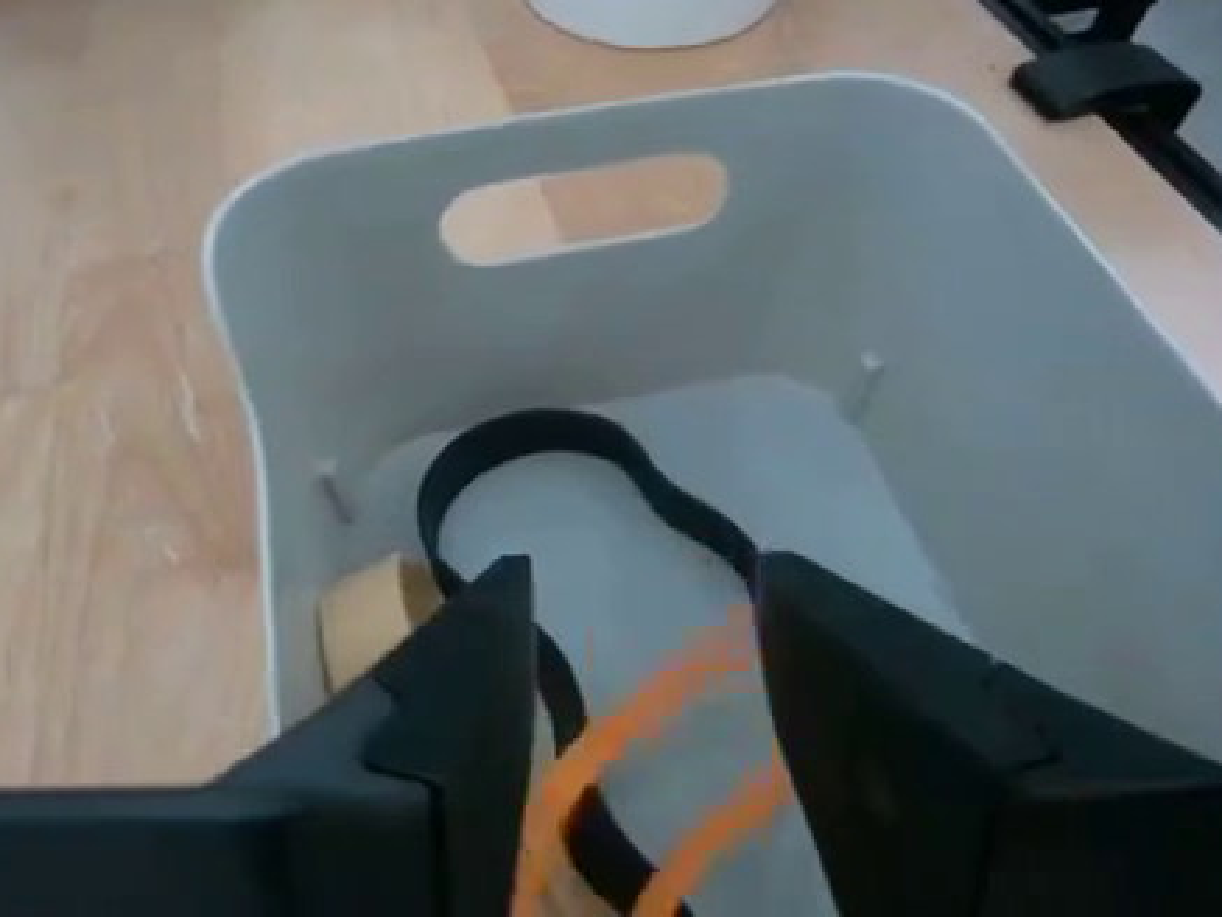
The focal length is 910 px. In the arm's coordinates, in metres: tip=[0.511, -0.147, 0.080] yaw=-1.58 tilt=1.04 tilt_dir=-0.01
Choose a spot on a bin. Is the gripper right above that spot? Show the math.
Bin: pixel (1108, 415)
Spot straight below the gripper: (609, 783)
Gap right in the picture ~ 0.079 m
Gap up in the picture ~ 0.038 m
Picture right, in the arm's axes = (cos(yaw), sin(yaw)) = (cos(-1.58), sin(-1.58)) = (-0.009, -1.000)
Picture up, in the arm's axes = (-sin(yaw), cos(yaw)) = (1.000, -0.009)
Move = gap right * picture right + gap up * picture up = 0.079 * (-0.009, -1.000) + 0.038 * (1.000, -0.009) = (0.037, -0.079) m
New position = tip + move = (0.511, -0.147) + (0.037, -0.079) = (0.548, -0.226) m
Length of the move = sqrt(0.037**2 + (-0.079)**2) = 0.087 m
Lined up (within 0.02 m)? 0.087 >= 0.02, so no
